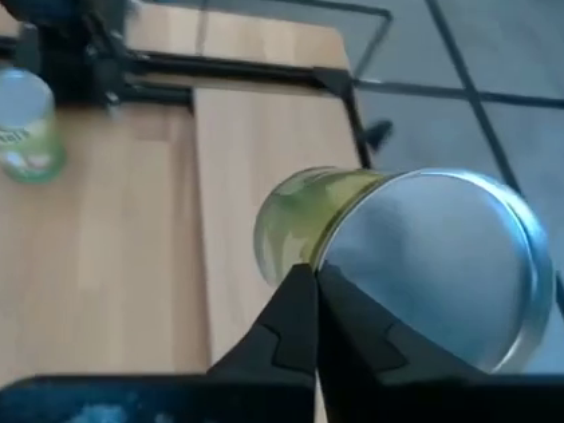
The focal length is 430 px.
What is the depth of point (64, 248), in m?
0.449
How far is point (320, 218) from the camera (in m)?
0.120
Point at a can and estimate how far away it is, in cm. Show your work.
Pixel: (10, 94)
Opposite edges: (5, 69), (30, 182)
Apparent size = √((30 - 5)² + (182 - 69)²) = 116 px
True size ≈ 11.8 cm
Distance = focal length × true size / apparent size = 430 × 11.8 / 116 = 43.7 cm
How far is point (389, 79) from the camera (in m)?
2.058
